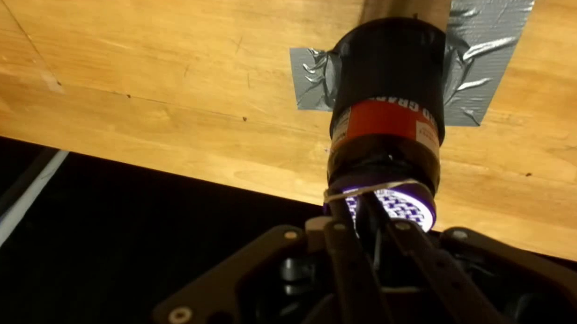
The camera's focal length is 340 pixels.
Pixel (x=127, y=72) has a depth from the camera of 0.34 meters.
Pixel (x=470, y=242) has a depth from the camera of 0.12 meters.
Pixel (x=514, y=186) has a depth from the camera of 0.35 meters.
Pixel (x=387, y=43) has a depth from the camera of 0.24 meters.
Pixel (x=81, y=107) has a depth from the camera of 0.41 meters.
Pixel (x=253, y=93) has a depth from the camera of 0.33 meters.
